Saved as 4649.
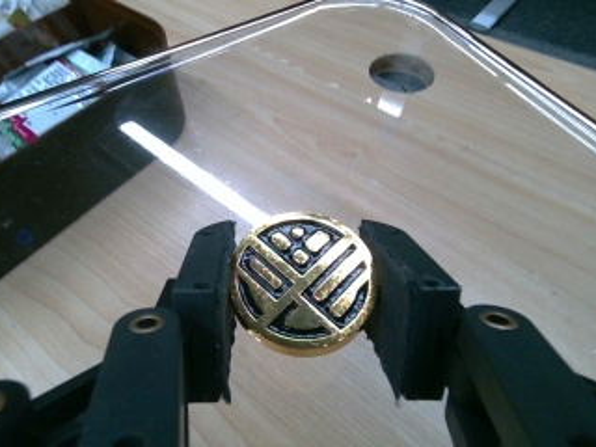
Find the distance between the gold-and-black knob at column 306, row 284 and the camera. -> In camera coordinates, the gold-and-black knob at column 306, row 284 has a depth of 8.4 centimetres.
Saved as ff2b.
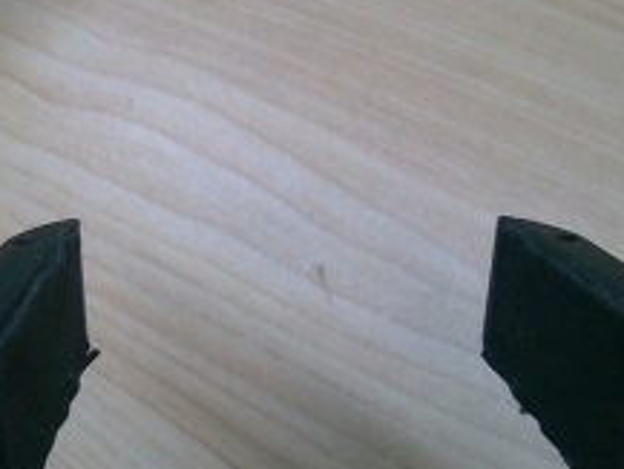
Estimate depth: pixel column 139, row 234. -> From where the picture was taken, pixel column 139, row 234 is about 15.6 centimetres away.
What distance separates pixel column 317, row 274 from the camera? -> The scene depth at pixel column 317, row 274 is 15.2 centimetres.
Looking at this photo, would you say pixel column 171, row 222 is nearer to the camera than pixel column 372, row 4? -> Yes.
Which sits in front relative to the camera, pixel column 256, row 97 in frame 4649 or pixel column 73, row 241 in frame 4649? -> Of pixel column 256, row 97 in frame 4649 and pixel column 73, row 241 in frame 4649, the shallower in depth is pixel column 73, row 241 in frame 4649.
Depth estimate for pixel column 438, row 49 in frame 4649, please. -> The range from the camera to pixel column 438, row 49 in frame 4649 is 34.5 centimetres.
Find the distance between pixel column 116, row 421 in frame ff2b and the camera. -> From where the picture was taken, pixel column 116, row 421 in frame ff2b is about 13.4 centimetres away.
